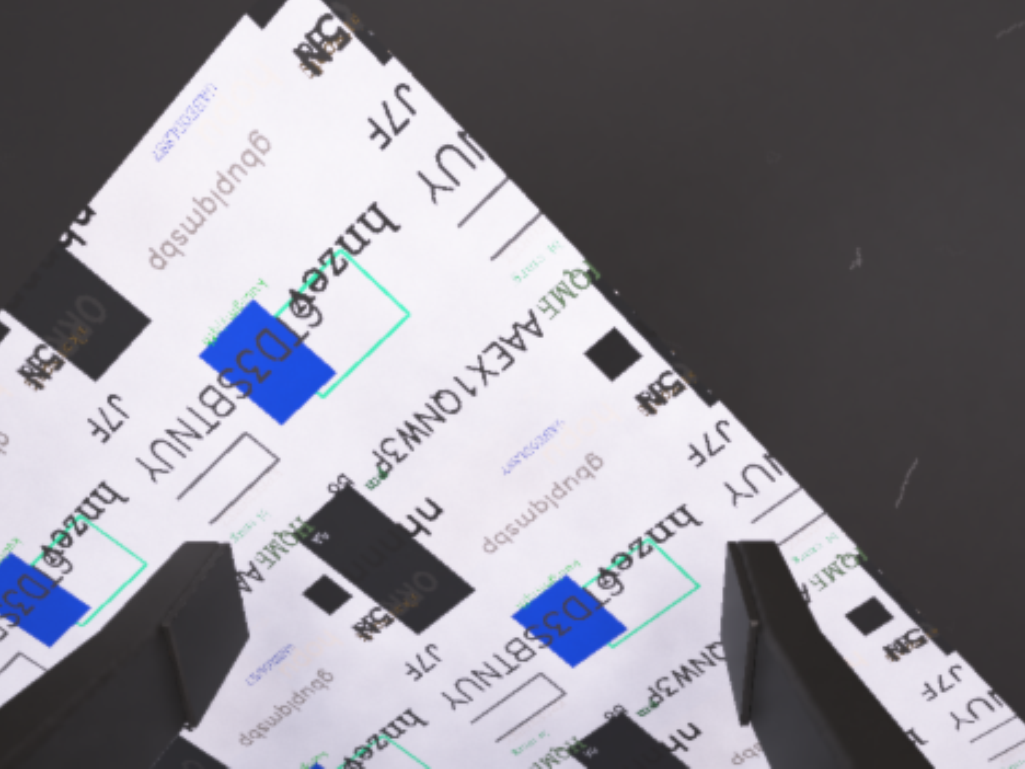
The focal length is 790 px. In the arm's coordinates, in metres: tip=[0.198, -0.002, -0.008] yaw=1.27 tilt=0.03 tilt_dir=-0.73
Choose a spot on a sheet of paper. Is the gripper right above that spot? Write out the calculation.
Sheet of paper: at (371, 456)
Going straight down, the gripper lands at: (502, 491)
Error right in the image ≈ -0.030 m
Error up in the image ≈ 0.009 m
Image right, in the arm's axes = (cos(yaw), sin(yaw)) = (cos(1.27), sin(1.27)) = (0.296, 0.955)
Image up, in the arm's axes = (-sin(yaw), cos(yaw)) = (-0.955, 0.296)
Move = error right × image right + error up × image up = -0.030 × (0.296, 0.955) + 0.009 × (-0.955, 0.296) = (-0.017, -0.026) m
Goal = tip + move = (0.198, -0.002) + (-0.017, -0.026) = (0.181, -0.028) m
Length of the move = √((-0.017)² + (-0.026)²) = 0.031 m
Lined up (within 0.02 m)? 0.031 ≥ 0.02, so no
